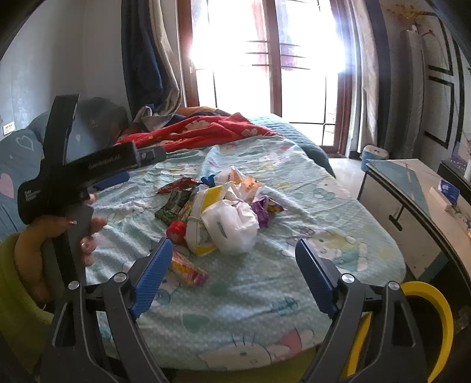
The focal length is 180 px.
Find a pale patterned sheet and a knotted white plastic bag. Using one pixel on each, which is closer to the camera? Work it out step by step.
Pale patterned sheet: pixel (255, 314), depth ≈ 15.9 cm
Knotted white plastic bag: pixel (231, 224), depth ≈ 18.5 cm
Depths: 15.9 < 18.5
Closer to the camera: pale patterned sheet
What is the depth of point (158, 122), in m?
1.14
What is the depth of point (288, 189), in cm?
35.4
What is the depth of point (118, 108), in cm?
134.3
